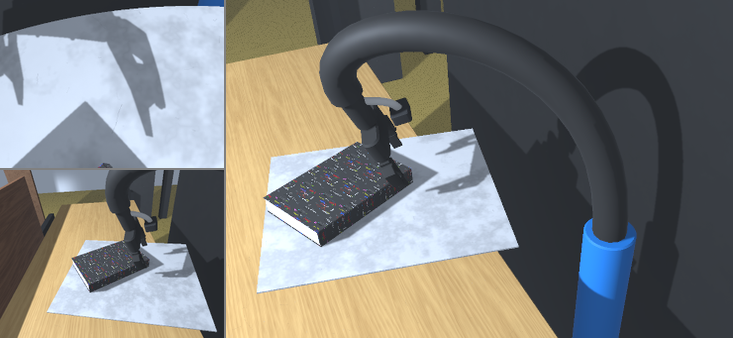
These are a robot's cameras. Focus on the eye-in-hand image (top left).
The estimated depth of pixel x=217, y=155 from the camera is 145 millimetres.
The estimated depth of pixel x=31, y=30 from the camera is 220 millimetres.
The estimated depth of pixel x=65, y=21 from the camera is 217 millimetres.
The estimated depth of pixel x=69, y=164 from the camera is 156 millimetres.
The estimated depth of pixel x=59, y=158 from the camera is 159 millimetres.
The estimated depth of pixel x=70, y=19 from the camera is 218 millimetres.
